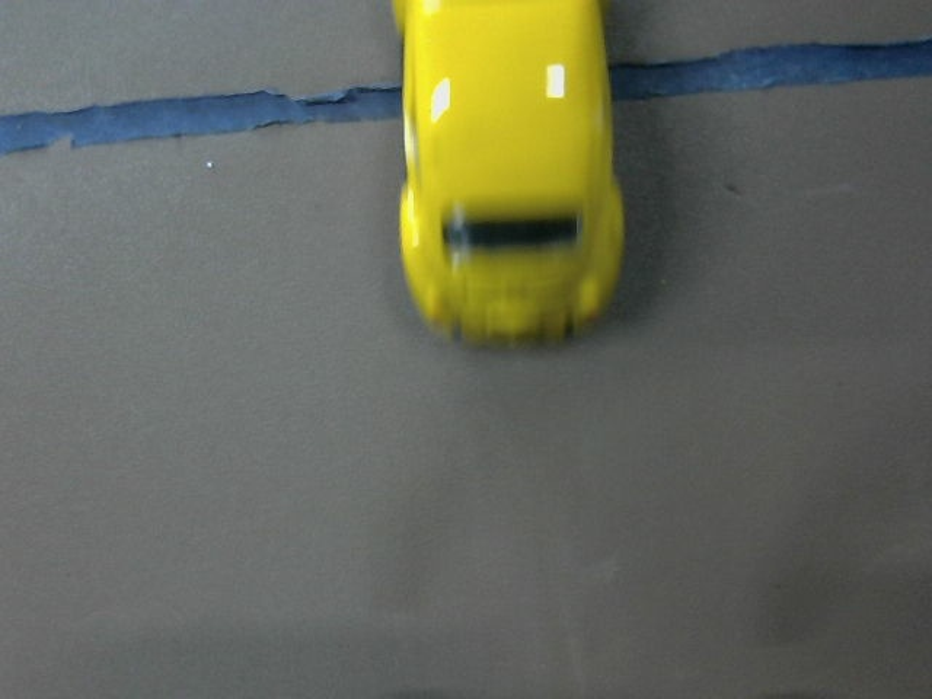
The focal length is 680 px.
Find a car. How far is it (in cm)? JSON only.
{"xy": [513, 226], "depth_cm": 12.8}
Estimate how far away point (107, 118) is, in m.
0.164
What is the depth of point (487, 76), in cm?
12.6
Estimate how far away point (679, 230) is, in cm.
15.7
